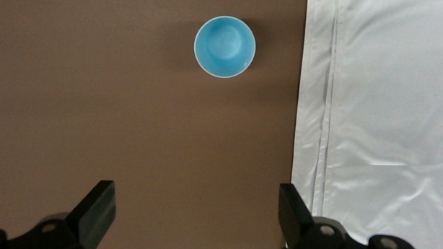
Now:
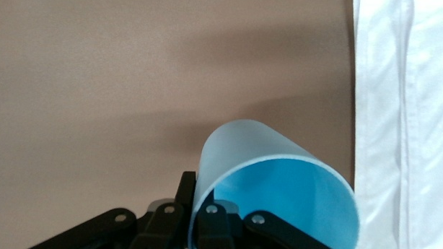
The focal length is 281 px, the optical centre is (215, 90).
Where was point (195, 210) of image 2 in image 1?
on the gripper
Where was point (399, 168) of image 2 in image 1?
[330, 53]
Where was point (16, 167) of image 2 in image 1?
[91, 37]
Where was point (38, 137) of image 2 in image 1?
[106, 18]
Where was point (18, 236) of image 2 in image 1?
[90, 82]
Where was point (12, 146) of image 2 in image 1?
[89, 23]
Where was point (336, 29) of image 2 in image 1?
out of view
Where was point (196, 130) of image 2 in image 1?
[205, 20]
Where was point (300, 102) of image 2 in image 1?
[271, 6]
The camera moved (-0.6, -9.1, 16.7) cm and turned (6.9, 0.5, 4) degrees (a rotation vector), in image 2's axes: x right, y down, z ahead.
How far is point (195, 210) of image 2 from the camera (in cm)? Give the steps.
Match in image 1: it moves with the camera, so can't triangulate
Depth by eye: about 11.8 cm
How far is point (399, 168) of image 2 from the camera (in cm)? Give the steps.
Match in image 1: (330, 53)
Lens distortion: small
Corrected for the turn = (330, 53) rotated by (-6.9, -0.5, -4) degrees = (324, 79)
Disparity in y = 79 - 168 = -89 px
Pixels from centre = 79 - 90 = -11 px
Depth = (focal length * move down - pixels from centre * move ahead) / disparity = (281 * (-9.1) - (-11) * 16.7) / (-89) = (-2557.1 - (-183.7)) / (-89) = -2373.4 / (-89) = 26.7 cm
